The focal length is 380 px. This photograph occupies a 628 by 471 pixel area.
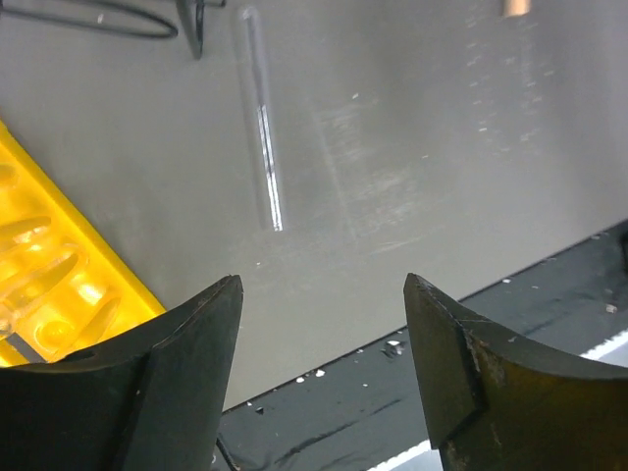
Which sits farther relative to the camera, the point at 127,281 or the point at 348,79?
the point at 348,79

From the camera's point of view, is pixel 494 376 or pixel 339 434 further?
pixel 339 434

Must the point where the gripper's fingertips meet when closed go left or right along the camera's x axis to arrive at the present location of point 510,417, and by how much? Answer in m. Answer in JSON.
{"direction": "right", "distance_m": 0.031}

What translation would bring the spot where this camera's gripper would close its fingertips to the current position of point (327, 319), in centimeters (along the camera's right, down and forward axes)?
(0.6, 4.8, 16.0)

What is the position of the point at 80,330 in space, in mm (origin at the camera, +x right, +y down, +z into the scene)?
(-156, 62, 249)

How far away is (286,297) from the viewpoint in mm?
297

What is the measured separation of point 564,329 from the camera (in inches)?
14.60

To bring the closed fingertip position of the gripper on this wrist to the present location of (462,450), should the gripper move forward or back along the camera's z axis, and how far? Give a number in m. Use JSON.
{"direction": "back", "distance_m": 0.063}

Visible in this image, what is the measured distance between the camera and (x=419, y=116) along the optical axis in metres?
0.29

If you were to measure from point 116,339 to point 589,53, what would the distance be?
40.2cm

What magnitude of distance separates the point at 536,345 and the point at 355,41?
0.25m

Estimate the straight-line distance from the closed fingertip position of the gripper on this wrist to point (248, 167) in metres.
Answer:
0.15

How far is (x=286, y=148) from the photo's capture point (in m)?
0.28

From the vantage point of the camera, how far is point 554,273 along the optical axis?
356 millimetres

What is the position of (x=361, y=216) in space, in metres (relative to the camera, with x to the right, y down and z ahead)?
(0.033, -0.015, 0.299)

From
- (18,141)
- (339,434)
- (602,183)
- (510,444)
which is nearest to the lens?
(510,444)

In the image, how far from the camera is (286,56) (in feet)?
0.86

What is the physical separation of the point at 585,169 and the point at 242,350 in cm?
33.9

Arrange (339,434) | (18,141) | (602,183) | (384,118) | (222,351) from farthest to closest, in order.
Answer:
(602,183) > (339,434) > (384,118) > (18,141) > (222,351)

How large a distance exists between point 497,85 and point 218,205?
238 millimetres

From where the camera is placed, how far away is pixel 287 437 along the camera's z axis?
31.9 cm

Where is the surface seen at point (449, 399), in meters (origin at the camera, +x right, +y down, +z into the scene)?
(0.032, 0.041, 0.094)

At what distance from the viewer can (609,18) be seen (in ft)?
1.04

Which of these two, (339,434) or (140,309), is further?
(339,434)

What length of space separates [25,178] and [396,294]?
271 millimetres

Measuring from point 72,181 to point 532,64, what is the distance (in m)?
0.35

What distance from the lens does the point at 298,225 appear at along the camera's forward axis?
11.34 inches
